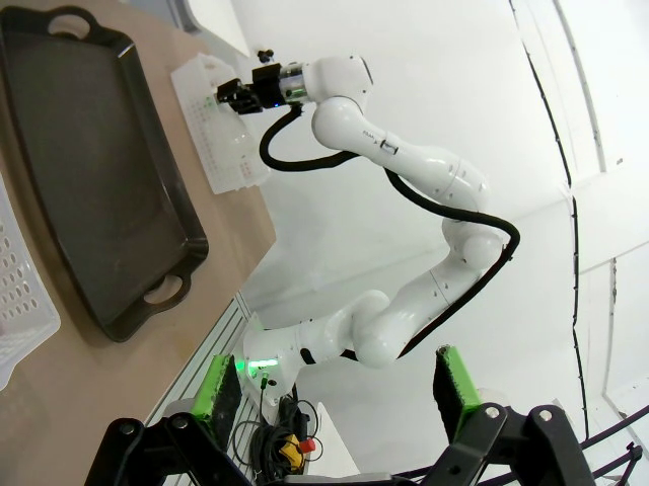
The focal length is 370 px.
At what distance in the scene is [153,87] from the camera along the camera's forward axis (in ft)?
1.864

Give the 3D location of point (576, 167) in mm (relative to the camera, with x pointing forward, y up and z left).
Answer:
(1484, 393, -1241)

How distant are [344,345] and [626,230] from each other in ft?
5.743

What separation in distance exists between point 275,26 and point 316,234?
101.0 cm

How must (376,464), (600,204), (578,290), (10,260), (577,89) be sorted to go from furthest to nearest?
(376,464) > (578,290) > (600,204) > (577,89) > (10,260)

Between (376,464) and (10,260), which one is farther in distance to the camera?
(376,464)

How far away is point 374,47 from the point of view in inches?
56.47

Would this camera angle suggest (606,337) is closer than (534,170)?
No

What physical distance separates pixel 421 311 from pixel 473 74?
120.2 cm

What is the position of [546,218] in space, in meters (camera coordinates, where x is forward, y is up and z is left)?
(1.589, 0.145, -1.097)

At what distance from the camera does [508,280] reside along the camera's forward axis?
1.713m

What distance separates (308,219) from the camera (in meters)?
1.784

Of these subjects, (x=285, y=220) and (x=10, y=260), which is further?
(x=285, y=220)

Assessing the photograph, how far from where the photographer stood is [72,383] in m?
0.271

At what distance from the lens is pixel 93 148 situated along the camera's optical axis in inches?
15.15

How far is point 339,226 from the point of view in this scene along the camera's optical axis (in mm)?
1785

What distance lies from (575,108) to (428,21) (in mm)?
822

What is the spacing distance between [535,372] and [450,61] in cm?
179.5

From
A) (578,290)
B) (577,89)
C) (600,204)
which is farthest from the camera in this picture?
(578,290)

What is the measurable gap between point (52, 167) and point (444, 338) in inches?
73.59

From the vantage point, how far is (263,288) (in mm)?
1936

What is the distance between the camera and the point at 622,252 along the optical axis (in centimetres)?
158.5

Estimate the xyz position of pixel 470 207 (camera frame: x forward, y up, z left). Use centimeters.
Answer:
(66.3, 7.7, -27.9)
